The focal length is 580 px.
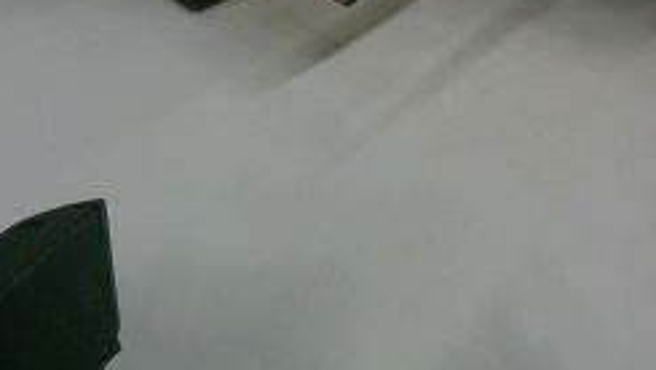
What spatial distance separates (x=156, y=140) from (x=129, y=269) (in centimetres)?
4.7

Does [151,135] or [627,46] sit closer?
[151,135]

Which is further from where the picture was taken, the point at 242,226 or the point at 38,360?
the point at 242,226

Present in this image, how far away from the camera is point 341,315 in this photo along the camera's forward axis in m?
0.148

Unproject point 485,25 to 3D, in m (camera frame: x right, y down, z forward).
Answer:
(0.069, -0.069, 0.252)

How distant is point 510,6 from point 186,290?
0.200 metres

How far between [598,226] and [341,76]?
0.102 meters

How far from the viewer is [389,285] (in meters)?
0.156

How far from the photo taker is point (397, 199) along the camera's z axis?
177mm

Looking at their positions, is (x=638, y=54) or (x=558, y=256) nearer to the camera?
(x=558, y=256)

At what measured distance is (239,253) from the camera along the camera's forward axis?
0.157m

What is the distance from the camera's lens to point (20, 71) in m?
0.193

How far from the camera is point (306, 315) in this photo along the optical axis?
14.7 cm

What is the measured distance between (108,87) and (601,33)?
210mm

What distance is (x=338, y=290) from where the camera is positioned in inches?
6.01

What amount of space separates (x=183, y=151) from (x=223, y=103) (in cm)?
2.6

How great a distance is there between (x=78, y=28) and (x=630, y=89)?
0.215 m

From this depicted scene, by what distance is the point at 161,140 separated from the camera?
0.592 ft

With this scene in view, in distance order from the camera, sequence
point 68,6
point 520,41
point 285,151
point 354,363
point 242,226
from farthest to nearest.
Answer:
point 520,41 > point 68,6 > point 285,151 > point 242,226 > point 354,363

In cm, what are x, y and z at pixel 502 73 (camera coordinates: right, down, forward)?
(6.9, -4.4, 22.9)

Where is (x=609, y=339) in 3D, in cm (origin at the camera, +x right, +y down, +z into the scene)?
(7.6, 4.2, 15.3)

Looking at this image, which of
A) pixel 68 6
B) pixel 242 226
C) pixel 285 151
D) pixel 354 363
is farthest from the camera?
pixel 68 6

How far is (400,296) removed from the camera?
0.505 ft
